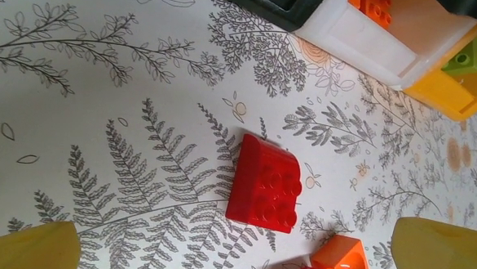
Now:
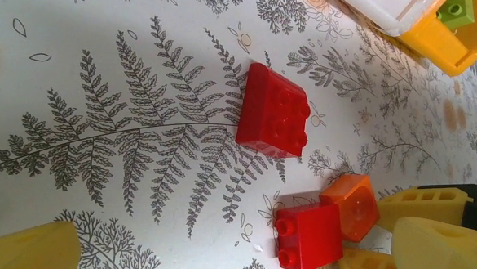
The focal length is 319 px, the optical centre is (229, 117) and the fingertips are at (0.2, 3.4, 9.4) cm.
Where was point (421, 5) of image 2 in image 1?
[425, 63]
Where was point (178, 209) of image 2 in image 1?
out of view
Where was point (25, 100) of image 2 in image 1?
[12, 205]
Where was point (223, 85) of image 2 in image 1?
[214, 160]
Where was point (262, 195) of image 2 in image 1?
[250, 267]
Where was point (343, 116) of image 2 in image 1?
[340, 173]
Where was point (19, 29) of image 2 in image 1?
[7, 133]
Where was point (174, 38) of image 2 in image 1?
[165, 118]
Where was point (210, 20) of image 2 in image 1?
[204, 94]
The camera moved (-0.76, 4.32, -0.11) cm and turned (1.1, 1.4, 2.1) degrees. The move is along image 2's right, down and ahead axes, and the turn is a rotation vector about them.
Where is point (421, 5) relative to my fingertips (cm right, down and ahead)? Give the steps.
Same point in image 1: (425, 63)
Lens distortion: small
Corrected for the turn = (425, 63) rotated by (-1.1, -1.4, -2.1) degrees = (412, 63)
Parallax in y = 63 - 5 = 58 px
Pixels from centre = 63 - 117 = -54 px
Depth = (focal length × move down - pixels from centre × move ahead) / parallax = (319 × 4.32 - (-54) × (-0.11)) / 58 = (1378.08 - 5.94) / 58 = 1372.14 / 58 = 23.7 cm
Right of the camera ≈ 14.5 cm
Down from the camera ≈ -8.4 cm
Offset = (right, down, depth) - fingertips = (14.5, -8.4, 23.7) - (0.2, 3.4, 9.4) = (14.3, -11.8, 14.3) cm
Would the fingertips close on that exact spot? no
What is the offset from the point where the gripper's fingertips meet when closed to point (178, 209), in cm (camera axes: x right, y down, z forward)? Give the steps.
Same point in image 1: out of view, so can't triangulate
Depth ≈ 14.3 cm
Right of the camera = (x - centre x) × depth / focal length = (178 - 229) × 14.3 / 319 = -2.3 cm
Down from the camera = (y - centre y) × depth / focal length = (209 - 117) × 14.3 / 319 = 4.1 cm
Offset = (right, down, depth) - fingertips = (-2.3, 4.1, 14.3) - (0.2, 3.4, 9.4) = (-2.5, 0.7, 4.9) cm
Would the fingertips close on that exact spot? no
